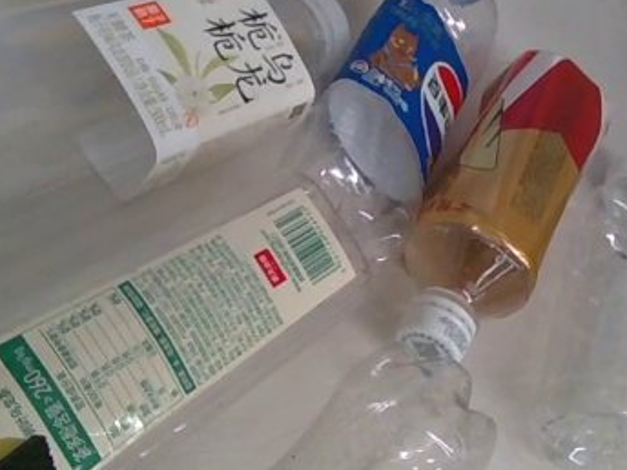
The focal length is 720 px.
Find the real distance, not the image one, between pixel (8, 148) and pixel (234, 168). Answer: 10.0 cm
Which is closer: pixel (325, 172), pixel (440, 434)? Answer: pixel (440, 434)
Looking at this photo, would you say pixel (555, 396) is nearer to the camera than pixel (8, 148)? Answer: no
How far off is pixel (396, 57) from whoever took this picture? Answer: 32.0 cm
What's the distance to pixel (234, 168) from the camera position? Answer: 31.9 cm
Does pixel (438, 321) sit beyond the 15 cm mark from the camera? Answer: yes
